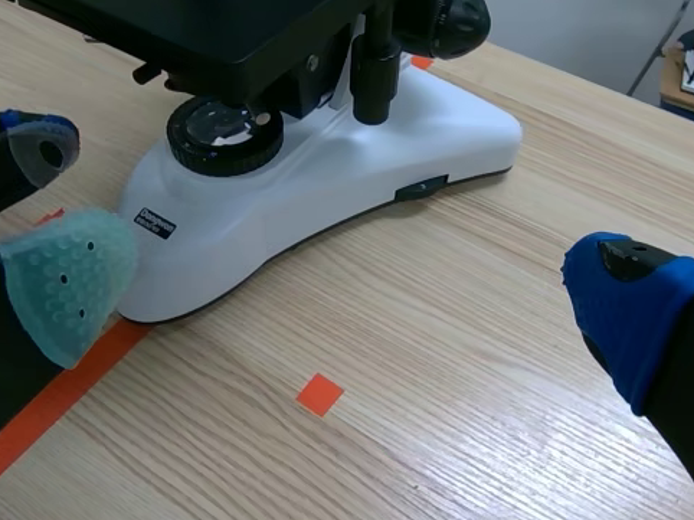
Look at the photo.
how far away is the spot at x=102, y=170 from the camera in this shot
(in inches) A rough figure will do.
16 in.
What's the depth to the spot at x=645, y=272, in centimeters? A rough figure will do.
9 cm.
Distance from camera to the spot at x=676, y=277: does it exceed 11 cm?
No.
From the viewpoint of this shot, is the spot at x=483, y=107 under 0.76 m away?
Yes.
